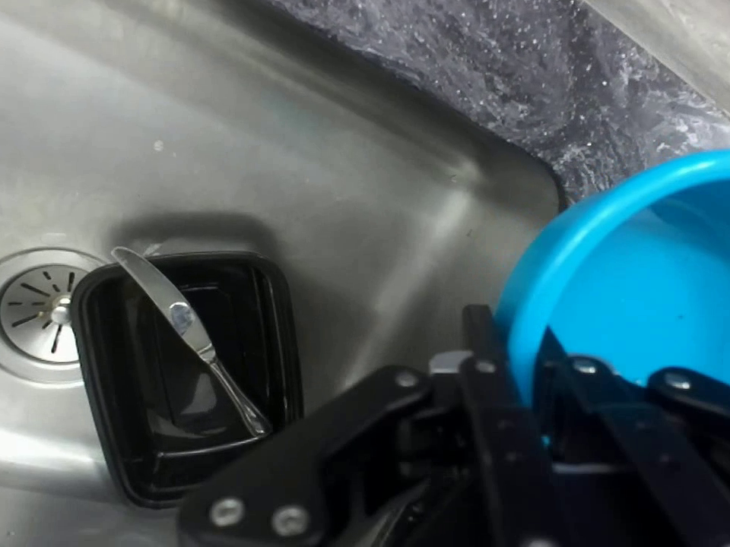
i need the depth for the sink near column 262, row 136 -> 423 mm
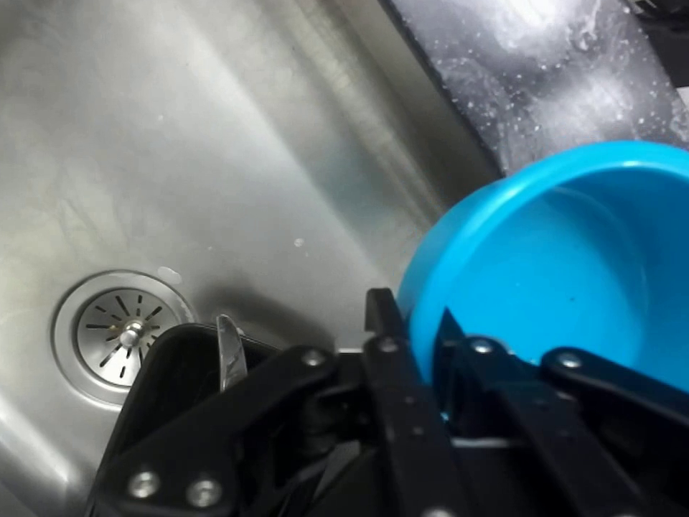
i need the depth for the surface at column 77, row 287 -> 387 mm
